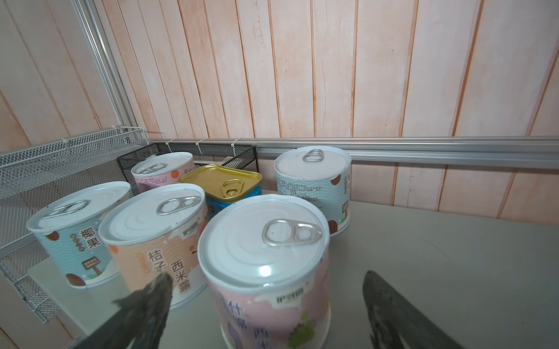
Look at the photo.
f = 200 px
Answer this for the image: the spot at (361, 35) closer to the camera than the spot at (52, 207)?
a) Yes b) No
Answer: b
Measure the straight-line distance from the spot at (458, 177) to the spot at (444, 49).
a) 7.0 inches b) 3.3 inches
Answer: a
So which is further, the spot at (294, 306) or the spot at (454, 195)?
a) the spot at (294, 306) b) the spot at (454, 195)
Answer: b
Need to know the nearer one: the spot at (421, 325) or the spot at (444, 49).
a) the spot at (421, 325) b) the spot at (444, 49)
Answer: a
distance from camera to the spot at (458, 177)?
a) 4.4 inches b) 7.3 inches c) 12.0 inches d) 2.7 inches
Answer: c
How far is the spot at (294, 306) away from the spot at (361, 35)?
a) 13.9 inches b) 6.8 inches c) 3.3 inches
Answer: a
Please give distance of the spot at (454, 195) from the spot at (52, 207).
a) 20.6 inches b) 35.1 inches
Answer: a
